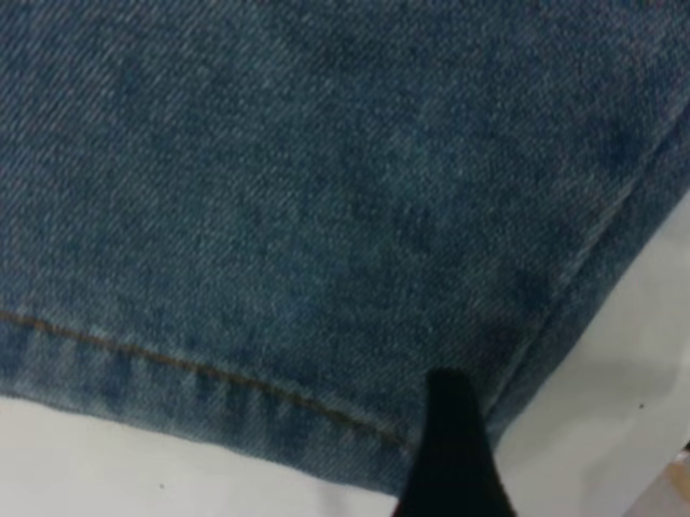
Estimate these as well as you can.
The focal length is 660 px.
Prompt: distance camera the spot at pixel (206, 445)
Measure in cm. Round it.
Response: 14 centimeters

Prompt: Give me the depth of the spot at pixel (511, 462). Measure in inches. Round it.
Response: 5 inches

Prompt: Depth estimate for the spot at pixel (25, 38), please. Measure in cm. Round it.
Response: 11 centimeters

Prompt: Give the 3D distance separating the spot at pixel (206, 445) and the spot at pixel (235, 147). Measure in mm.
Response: 64 millimeters

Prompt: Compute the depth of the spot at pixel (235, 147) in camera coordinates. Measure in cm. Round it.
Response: 11 centimeters

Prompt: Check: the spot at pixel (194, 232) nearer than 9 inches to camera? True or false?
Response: True

